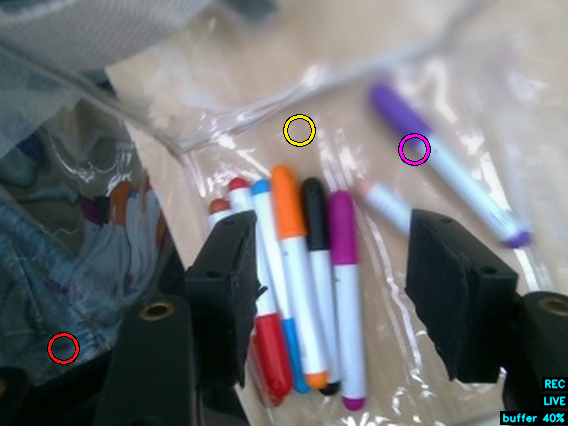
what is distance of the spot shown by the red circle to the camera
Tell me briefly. About 27.1 centimeters from the camera.
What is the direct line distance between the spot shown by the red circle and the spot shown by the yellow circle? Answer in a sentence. It's about 22.1 centimeters.
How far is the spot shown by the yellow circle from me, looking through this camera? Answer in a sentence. The depth is 26.3 centimeters.
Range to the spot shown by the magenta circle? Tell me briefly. About 25.2 centimeters.
